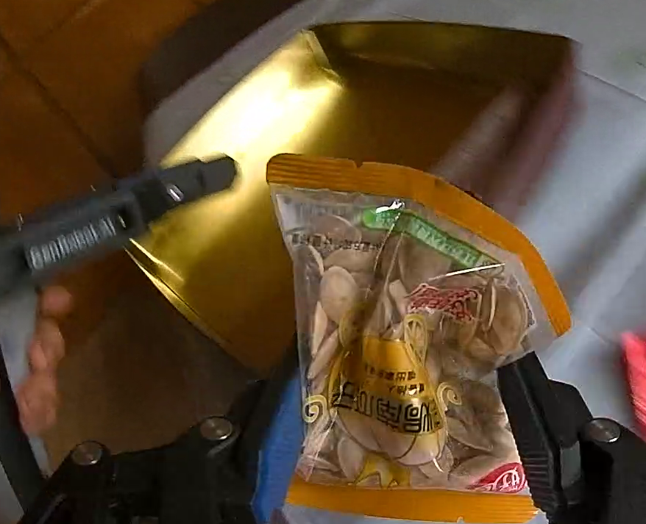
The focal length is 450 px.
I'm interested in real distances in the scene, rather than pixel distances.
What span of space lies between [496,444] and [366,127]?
303 millimetres

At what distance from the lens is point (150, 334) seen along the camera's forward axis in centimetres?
113.2

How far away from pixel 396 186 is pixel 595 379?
16.3 centimetres

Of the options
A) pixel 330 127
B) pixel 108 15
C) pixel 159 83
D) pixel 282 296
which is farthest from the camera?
pixel 108 15

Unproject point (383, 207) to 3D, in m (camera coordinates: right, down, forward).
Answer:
(0.013, -0.012, 0.096)

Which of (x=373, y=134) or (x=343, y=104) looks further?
(x=343, y=104)

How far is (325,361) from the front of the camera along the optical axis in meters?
0.104

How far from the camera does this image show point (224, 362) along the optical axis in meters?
0.303

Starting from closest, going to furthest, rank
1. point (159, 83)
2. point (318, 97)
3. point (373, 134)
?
1. point (373, 134)
2. point (318, 97)
3. point (159, 83)

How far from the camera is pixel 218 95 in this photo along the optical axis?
0.526 meters

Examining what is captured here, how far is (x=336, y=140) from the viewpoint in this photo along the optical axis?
36.6 centimetres

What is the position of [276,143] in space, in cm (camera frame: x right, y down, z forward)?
(-4.5, -10.7, 40.4)

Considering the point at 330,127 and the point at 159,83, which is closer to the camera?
the point at 330,127

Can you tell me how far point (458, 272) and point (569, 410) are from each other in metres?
0.037

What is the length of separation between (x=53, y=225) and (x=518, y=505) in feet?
0.546

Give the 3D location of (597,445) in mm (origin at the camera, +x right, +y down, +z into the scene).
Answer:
(46, 34, 65)

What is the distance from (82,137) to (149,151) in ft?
1.784

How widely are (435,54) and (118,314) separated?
3.868 ft

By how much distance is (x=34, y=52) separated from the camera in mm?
756

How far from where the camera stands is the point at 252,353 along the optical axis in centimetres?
29.2

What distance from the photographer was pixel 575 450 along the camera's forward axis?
67mm

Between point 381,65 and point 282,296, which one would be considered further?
point 381,65

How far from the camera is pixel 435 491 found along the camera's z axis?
0.104m
